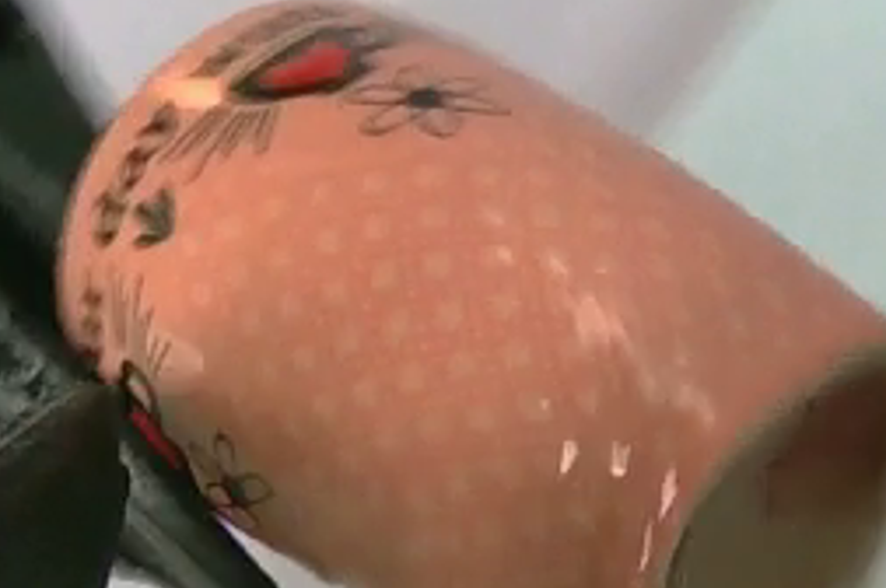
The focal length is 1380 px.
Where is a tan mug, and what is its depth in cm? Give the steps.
Position in the image: (453, 341)
Endpoints: (325, 576), (646, 148)
Apparent size = sqrt((646 - 325)**2 + (576 - 148)**2) = 535 px
Physical size ~ 5.9 cm
Depth = focal length * physical size / apparent size = 1380 * 5.9 / 535 = 15.2 cm
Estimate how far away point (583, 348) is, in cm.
13.4
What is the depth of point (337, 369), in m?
0.143
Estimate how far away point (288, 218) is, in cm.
14.9
